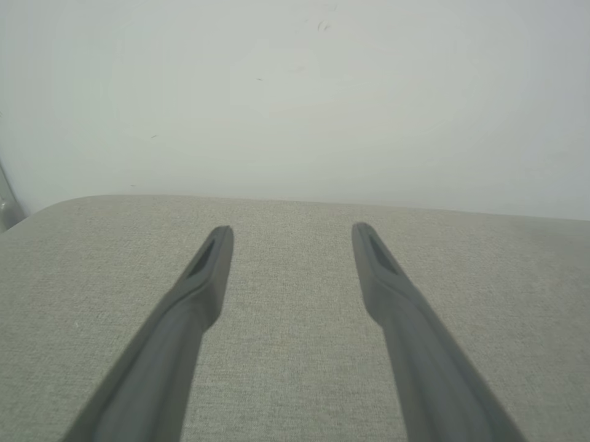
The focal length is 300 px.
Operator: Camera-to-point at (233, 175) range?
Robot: The camera is 64.9 centimetres from the point at (233, 175).
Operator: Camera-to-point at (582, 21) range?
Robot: The camera is 48.1 centimetres from the point at (582, 21).
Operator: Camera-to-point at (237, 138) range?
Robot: The camera is 60.6 centimetres from the point at (237, 138).
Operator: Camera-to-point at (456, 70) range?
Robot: The camera is 53.1 centimetres from the point at (456, 70).
